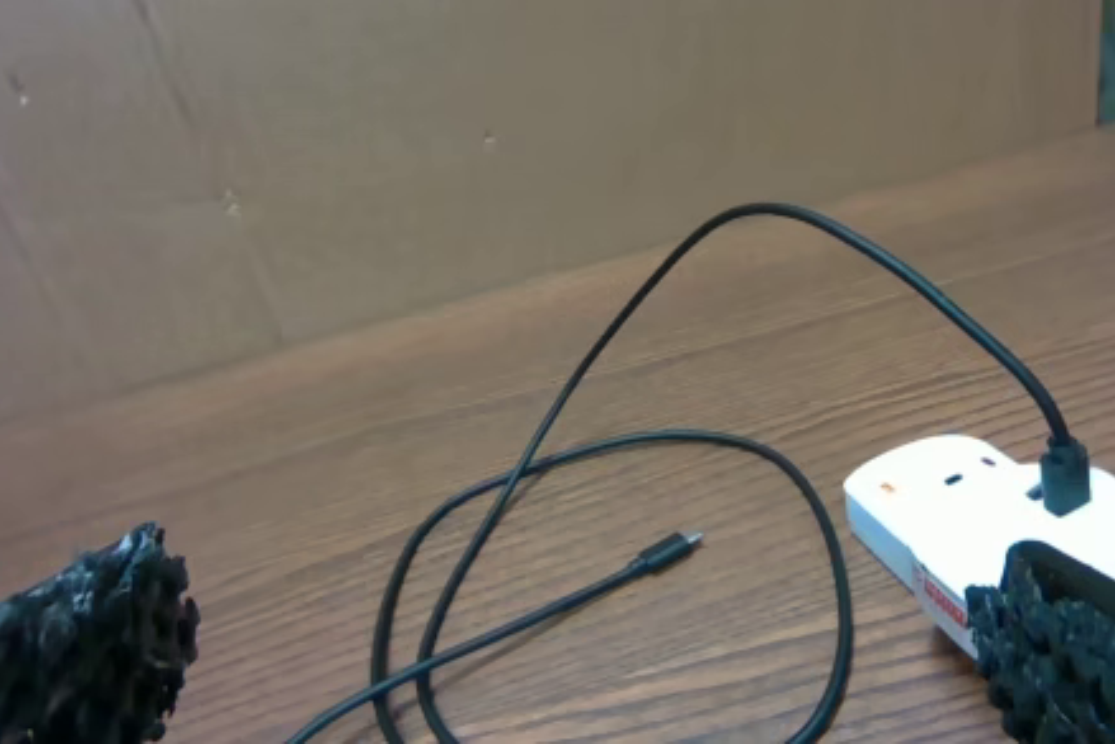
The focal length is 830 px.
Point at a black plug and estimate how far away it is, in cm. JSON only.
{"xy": [1068, 473], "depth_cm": 25.1}
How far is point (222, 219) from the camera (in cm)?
59.0
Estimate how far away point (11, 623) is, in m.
0.07
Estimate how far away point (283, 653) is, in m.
0.35
